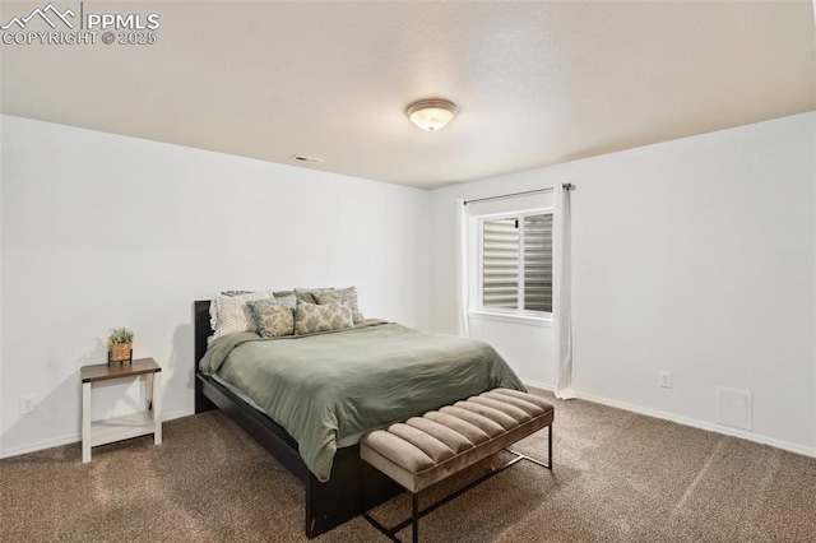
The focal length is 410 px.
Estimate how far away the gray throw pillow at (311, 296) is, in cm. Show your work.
Edges: (294, 289), (333, 289)
Actual span ≈ 37.5 cm
Span in the image = 333 - 294 = 39 px
Depth = focal length * actual span / span in the image = 410 * 37.5 / 39 = 394.2 cm
